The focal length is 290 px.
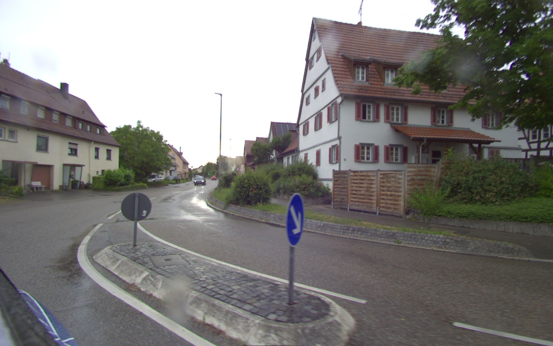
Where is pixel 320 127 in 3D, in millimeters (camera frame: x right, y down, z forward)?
(3356, -2950, 19815)

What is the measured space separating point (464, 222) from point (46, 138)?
30394mm

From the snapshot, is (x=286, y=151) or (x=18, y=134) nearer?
(x=18, y=134)

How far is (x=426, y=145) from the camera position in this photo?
15707mm

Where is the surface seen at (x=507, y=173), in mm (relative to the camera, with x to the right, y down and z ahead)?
(7830, 32, 9562)

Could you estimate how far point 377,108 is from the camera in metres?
17.0

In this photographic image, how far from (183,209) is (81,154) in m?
19.5

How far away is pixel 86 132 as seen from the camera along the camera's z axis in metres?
31.6

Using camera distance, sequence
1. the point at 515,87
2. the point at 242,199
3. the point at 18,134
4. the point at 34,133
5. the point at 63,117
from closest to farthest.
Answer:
the point at 515,87 → the point at 242,199 → the point at 18,134 → the point at 34,133 → the point at 63,117

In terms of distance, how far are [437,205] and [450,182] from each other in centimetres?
140

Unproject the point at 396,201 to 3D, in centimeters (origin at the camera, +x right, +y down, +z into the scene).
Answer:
(506, 115, 1167)

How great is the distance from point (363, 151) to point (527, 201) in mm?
8406

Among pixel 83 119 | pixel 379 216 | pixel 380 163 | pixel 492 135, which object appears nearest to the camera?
pixel 379 216

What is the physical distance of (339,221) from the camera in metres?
10.3

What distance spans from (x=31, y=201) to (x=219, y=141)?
43.7ft

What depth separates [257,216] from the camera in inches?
504

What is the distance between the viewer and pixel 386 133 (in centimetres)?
1705

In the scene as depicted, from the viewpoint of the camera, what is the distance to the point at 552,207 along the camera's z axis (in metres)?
8.63

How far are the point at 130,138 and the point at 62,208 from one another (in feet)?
93.7

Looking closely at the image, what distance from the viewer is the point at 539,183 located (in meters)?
9.49

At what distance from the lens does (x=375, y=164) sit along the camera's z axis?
1681 centimetres

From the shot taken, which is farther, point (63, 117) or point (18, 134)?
point (63, 117)

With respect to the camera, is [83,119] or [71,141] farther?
[83,119]
